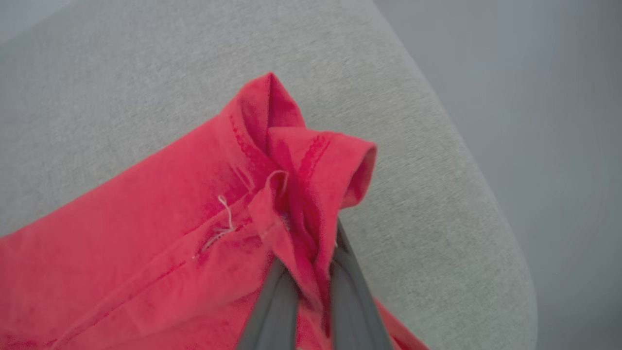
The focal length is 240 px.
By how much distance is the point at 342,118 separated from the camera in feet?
0.565

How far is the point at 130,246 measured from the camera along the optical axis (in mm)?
156
